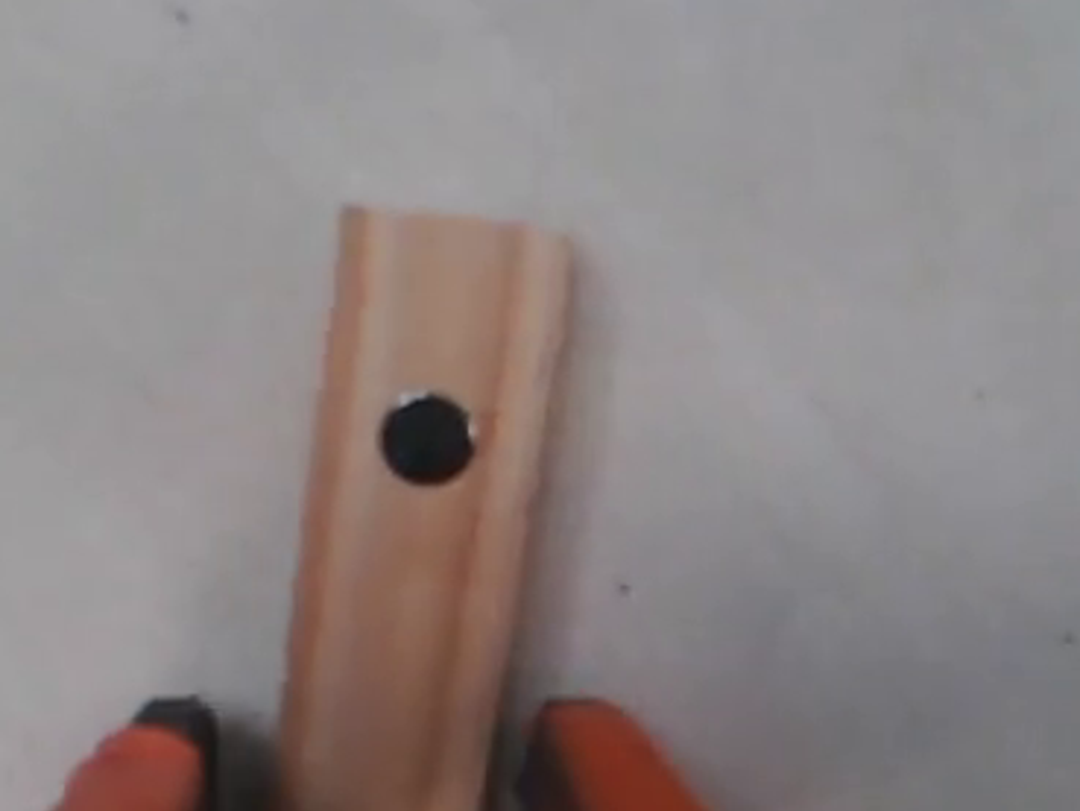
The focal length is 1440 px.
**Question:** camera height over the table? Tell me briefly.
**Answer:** The camera is 11.6 centimeters above the table.

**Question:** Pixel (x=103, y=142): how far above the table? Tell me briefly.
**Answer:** Measured up from the table, pixel (x=103, y=142) is at 0.0 centimeters.

